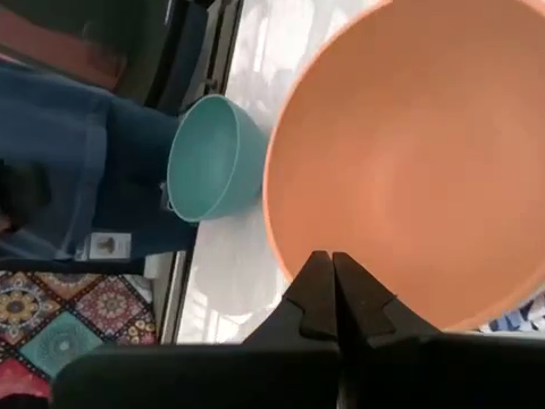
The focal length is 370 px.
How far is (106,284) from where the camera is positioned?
6.524 feet

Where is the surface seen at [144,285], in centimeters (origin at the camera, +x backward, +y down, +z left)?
(-214.1, 47.0, 73.8)

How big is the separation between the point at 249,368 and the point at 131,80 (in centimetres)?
177.8

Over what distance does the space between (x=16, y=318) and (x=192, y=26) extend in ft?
4.927

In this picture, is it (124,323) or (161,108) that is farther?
(124,323)

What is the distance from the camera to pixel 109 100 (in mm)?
815

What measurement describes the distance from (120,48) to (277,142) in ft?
5.954

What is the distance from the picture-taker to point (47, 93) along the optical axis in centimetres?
72.1

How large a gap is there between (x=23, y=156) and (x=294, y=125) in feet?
2.165

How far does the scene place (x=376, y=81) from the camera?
21.4cm

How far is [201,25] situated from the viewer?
59.87 inches

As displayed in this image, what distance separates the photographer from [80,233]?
76.9 centimetres

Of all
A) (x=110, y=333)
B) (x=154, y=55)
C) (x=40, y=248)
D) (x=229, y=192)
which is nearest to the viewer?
(x=229, y=192)

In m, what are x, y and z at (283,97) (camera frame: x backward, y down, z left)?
(-0.455, -0.133, -0.014)

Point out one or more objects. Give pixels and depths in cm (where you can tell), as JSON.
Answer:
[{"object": "orange bowl", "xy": [443, 148]}, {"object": "green bowl", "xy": [210, 153], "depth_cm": 49.7}]

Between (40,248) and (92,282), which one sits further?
(92,282)

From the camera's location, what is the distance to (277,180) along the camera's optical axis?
0.703 feet

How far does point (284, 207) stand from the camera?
0.704 feet
